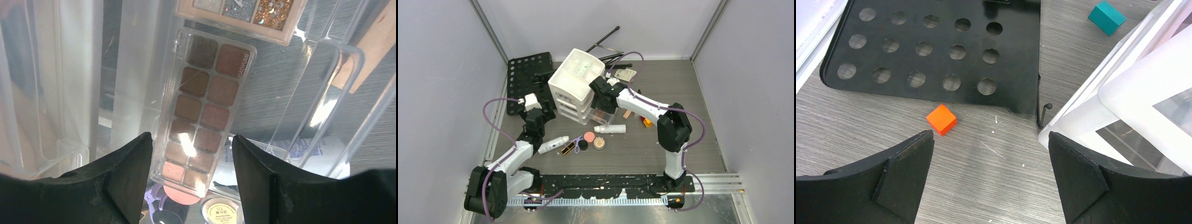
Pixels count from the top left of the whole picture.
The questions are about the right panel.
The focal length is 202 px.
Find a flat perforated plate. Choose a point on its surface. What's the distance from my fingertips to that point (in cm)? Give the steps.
Where the fingertips would meet: at (990, 137), depth ≈ 14.9 cm
Flat perforated plate: at (935, 56), depth ≈ 27.7 cm
Forward = object depth - fingertip depth = 27.7 - 14.9 = 12.8 cm
Right of the fingertips ≈ -7.7 cm
Down from the fingertips ≈ -9.7 cm
Straight-line distance = √(forward² + right² + down²) = √(12.8² + (-7.7)² + (-9.7)²) = 17.8 cm
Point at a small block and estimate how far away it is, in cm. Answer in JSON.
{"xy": [1106, 17], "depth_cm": 32.1}
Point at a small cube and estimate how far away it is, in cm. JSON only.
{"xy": [941, 119], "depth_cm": 23.1}
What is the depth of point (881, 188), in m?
0.081
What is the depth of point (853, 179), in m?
0.065
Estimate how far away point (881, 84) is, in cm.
25.3
